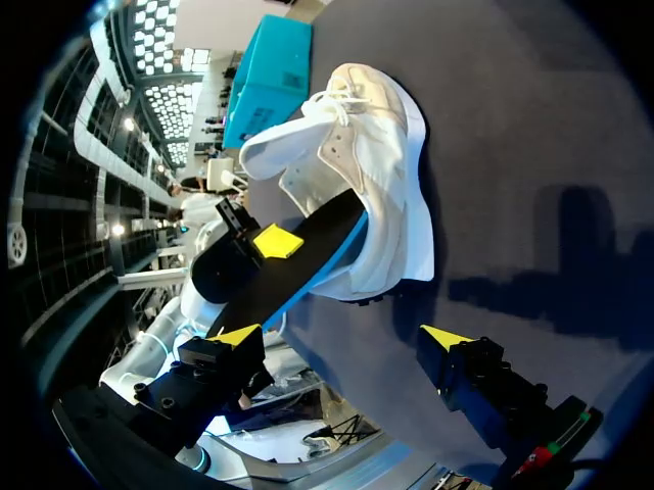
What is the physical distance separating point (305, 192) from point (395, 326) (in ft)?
0.63

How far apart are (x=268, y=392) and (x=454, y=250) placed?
8.115 feet

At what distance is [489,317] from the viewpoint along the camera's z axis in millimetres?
156

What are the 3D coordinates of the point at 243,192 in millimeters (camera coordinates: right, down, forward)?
(-1087, -654, 2162)

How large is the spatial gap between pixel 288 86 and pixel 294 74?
4.4 centimetres

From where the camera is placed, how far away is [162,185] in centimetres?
536.7

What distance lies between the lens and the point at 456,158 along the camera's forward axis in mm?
169

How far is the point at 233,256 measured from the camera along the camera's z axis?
9.09 inches

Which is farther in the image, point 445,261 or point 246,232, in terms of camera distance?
point 246,232

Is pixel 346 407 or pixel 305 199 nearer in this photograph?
pixel 305 199

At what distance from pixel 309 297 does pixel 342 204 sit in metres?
0.30

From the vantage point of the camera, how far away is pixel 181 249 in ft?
19.14

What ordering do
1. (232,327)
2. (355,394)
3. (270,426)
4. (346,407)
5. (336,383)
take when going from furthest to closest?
(270,426) > (346,407) > (336,383) > (355,394) > (232,327)

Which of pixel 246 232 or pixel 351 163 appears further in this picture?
pixel 246 232

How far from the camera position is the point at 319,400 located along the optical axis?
2.43 m

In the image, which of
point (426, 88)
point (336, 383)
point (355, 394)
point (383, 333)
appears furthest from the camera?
point (336, 383)

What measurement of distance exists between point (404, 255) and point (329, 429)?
85.46 inches

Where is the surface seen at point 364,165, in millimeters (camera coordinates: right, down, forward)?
(18, -65, 154)

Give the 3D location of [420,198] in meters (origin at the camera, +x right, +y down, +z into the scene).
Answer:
(0.077, -0.051, 0.196)

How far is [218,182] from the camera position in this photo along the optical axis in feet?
7.58

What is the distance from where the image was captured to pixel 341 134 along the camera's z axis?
0.500 feet

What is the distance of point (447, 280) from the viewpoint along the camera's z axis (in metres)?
0.19

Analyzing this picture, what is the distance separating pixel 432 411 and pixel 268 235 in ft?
0.95
